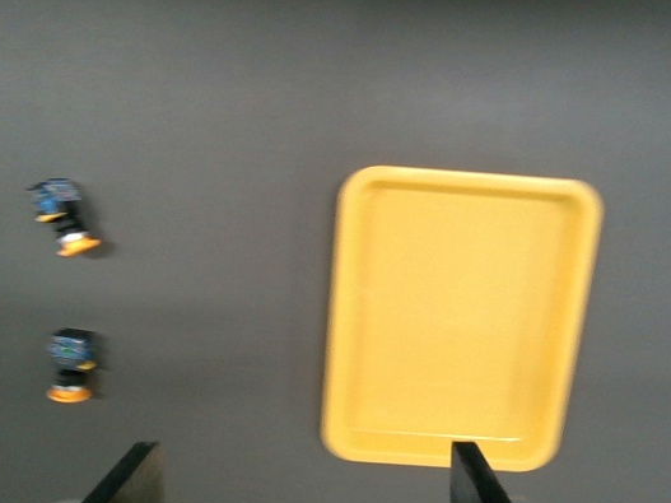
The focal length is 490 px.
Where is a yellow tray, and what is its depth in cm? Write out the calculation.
Location: (462, 274)
Endpoints: (330, 310), (580, 328)
Span in the image = sqrt((580 - 330)**2 + (328 - 310)**2) = 251 px
Real span ~ 27.0 cm
Distance from the camera = focal length * real span / span in the image = 490 * 27.0 / 251 = 52.7 cm
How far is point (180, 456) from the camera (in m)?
0.604
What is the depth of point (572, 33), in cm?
48.6
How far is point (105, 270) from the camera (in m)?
0.553
